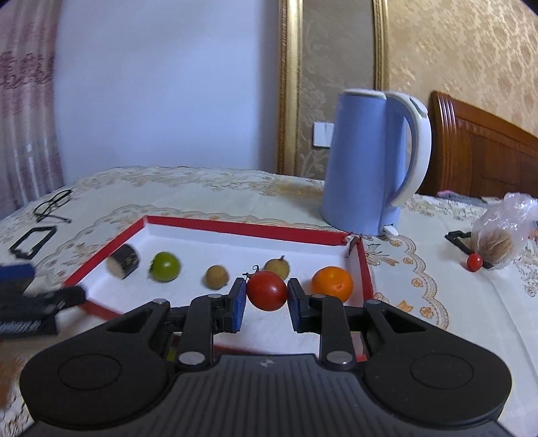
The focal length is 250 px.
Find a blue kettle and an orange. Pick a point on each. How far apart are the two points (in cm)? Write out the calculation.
Blue kettle: pixel (373, 161), depth ~ 34.9 cm
Orange: pixel (332, 283), depth ~ 24.0 cm
Gap in the image plane ~ 18.2 cm
Depth gap = 34.9 - 24.0 = 10.9 cm
Distance = sqrt(gap in the image plane**2 + depth gap**2) = sqrt(18.2**2 + 10.9**2) = 21.2 cm
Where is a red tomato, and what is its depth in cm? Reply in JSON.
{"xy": [267, 290], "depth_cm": 12.4}
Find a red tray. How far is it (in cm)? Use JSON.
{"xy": [235, 229], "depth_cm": 35.0}
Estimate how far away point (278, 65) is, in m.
0.785
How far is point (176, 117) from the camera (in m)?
0.964
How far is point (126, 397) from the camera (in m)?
0.038
